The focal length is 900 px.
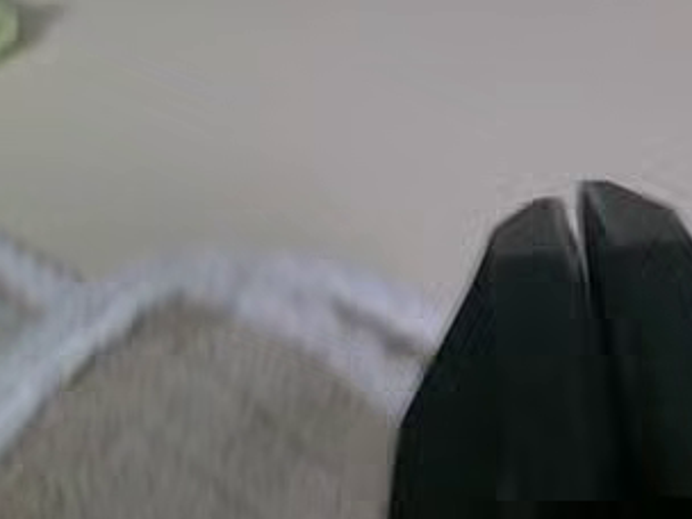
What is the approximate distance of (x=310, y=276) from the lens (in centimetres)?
22.2

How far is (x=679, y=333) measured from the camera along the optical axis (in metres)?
0.064

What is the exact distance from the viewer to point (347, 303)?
8.25 inches

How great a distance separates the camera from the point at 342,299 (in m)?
0.211

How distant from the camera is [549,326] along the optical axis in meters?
0.068

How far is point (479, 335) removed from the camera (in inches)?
2.80

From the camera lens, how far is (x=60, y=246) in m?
0.263

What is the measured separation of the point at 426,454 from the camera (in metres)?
0.065
